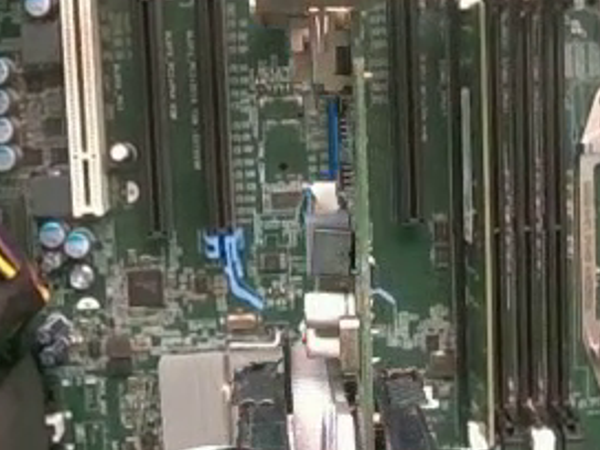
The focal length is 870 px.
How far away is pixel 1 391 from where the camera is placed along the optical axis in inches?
9.20

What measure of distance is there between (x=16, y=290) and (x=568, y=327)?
6.93 inches

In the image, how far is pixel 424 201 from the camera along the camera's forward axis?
282 millimetres

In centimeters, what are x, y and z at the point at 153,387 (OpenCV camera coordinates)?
(-4.9, 5.3, 29.3)

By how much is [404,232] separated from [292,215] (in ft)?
0.123

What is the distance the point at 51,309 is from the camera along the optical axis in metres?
0.287

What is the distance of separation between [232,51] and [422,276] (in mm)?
97

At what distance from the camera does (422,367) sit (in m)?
0.297

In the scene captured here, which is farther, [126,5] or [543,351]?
[543,351]

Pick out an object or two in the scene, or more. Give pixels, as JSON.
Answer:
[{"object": "gpu", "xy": [351, 243]}]

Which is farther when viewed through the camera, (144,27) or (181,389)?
(181,389)

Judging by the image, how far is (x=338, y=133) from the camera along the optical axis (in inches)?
10.95

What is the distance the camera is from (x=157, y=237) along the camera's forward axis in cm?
27.6

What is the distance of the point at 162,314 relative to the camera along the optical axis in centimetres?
28.9

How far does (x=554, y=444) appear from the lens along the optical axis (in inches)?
11.33

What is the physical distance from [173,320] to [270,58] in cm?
9.2

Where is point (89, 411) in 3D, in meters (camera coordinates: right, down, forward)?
(-0.070, 0.061, 0.294)
